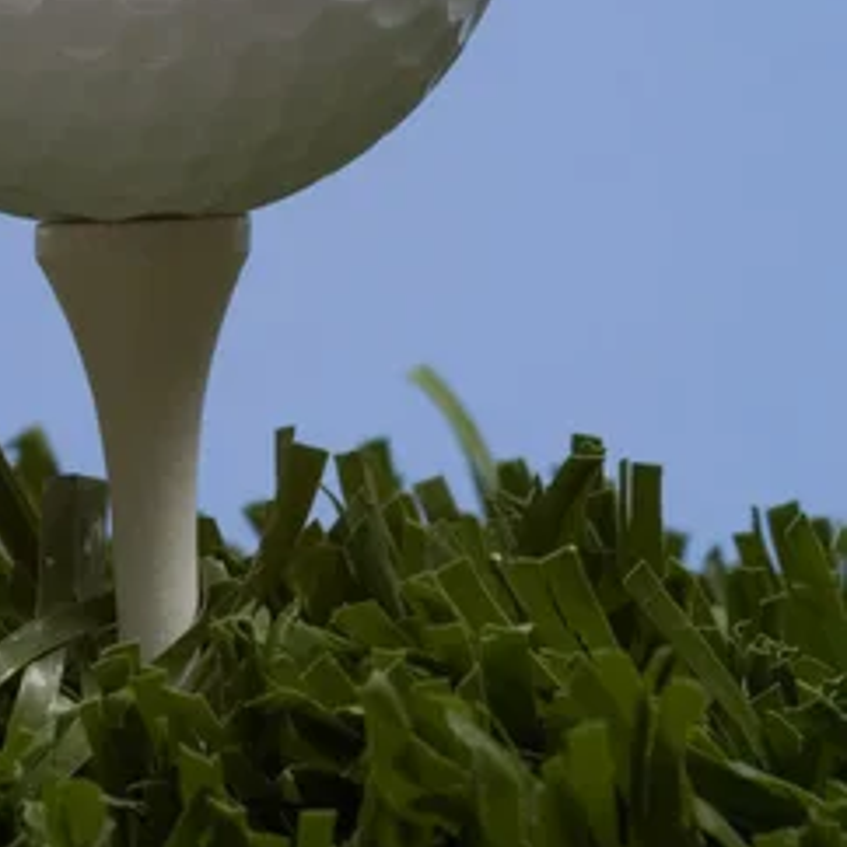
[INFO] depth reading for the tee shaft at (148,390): 22 cm
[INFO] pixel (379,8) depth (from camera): 22 cm
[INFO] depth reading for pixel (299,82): 22 cm
